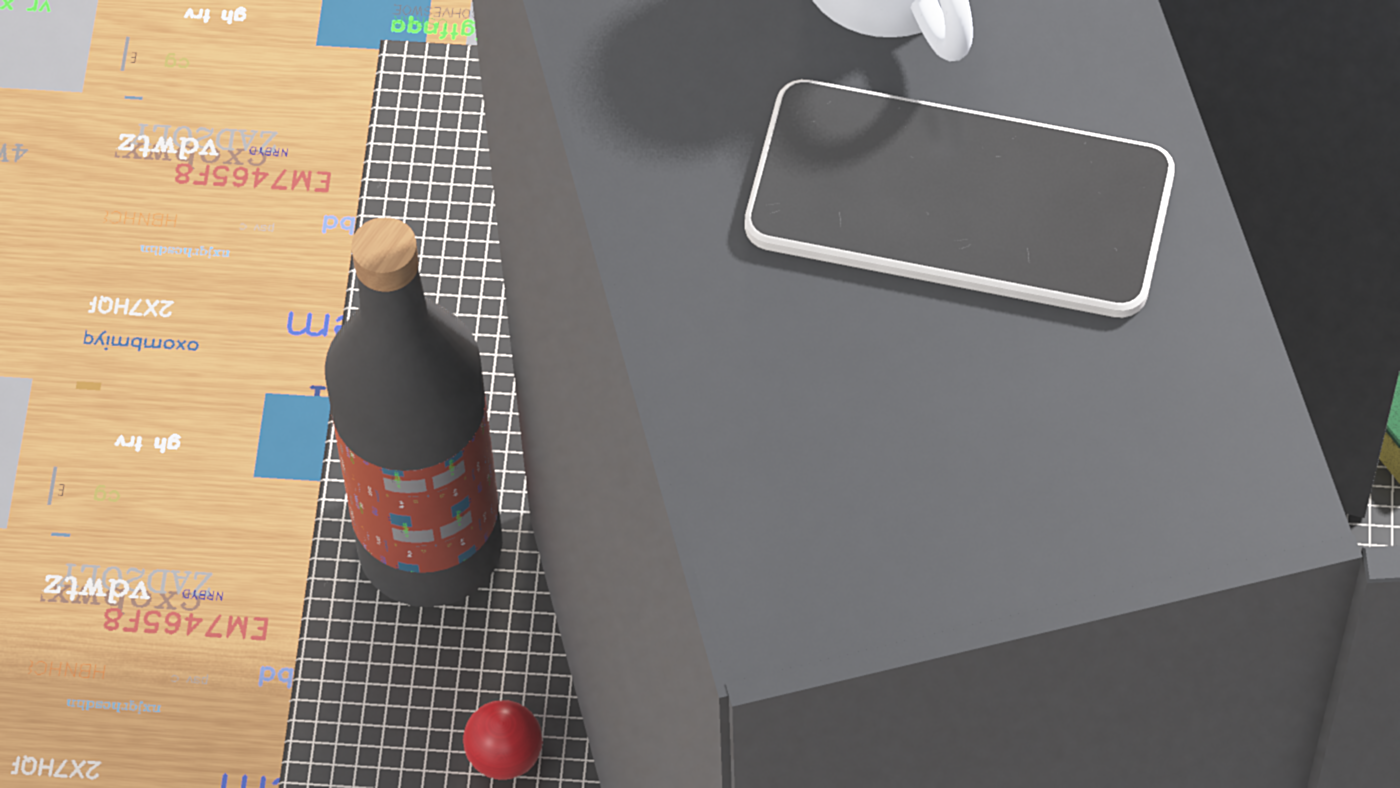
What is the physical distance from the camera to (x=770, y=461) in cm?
159.6

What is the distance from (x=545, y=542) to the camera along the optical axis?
2.29 metres

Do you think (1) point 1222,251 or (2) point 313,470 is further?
(2) point 313,470

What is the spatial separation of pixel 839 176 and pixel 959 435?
0.11 metres

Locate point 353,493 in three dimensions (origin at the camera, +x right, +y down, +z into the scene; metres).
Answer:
(-0.173, 0.050, 2.265)

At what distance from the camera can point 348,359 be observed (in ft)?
7.12

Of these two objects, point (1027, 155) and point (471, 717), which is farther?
point (471, 717)

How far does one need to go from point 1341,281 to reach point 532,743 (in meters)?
0.47

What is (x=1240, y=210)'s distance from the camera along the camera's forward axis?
213.3cm

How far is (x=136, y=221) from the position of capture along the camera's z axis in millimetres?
3171

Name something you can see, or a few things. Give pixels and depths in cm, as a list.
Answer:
- phone (960,198): 163.7 cm
- bottle (412,430): 217.8 cm

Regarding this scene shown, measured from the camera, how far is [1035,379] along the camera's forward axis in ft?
5.28

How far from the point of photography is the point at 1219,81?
204.5 cm

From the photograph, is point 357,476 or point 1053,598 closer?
point 1053,598

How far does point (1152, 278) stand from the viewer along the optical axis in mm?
1629

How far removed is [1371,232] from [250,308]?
1.19 m

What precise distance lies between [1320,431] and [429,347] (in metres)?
0.46

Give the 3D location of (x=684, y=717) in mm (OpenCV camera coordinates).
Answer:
(-6, 122, 1707)
